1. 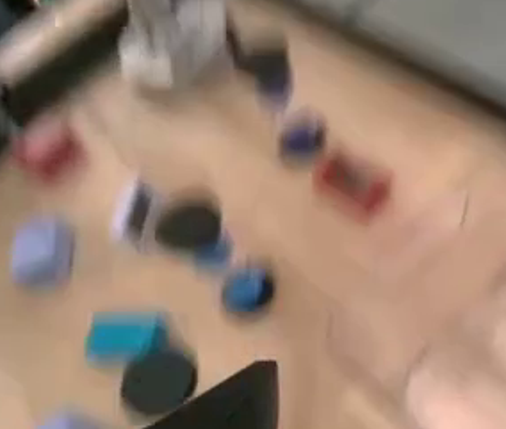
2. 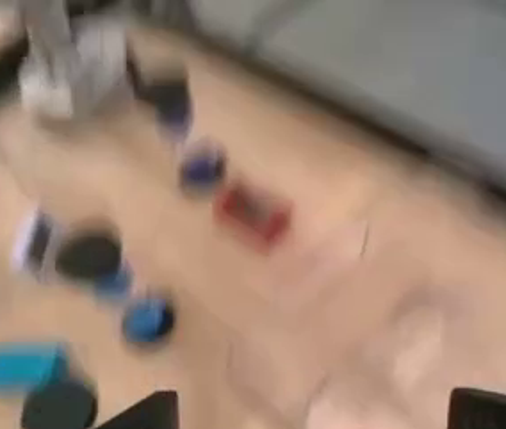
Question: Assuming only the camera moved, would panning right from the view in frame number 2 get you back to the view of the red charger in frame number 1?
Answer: no

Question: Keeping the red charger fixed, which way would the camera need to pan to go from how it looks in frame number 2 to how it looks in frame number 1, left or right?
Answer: left

